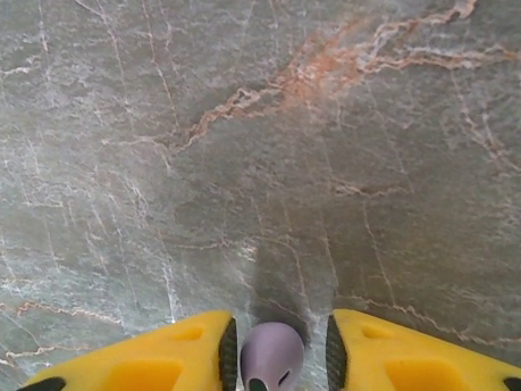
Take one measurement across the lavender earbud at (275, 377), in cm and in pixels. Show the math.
Real size ~ 1.2 cm
Edge pixels: (240, 375), (297, 379)
Size in pixels = sqrt((297 - 240)**2 + (379 - 375)**2) = 57 px
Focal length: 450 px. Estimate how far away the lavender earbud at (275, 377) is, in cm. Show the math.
Distance = focal length * real size / size in pixels = 450 * 1.2 / 57 = 9.5 cm
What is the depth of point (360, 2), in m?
0.07
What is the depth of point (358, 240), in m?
0.08
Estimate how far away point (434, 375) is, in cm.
7.0
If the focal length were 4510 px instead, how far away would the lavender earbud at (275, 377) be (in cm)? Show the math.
Distance = focal length * real size / size in pixels = 4510 * 1.2 / 57 = 94.9 cm
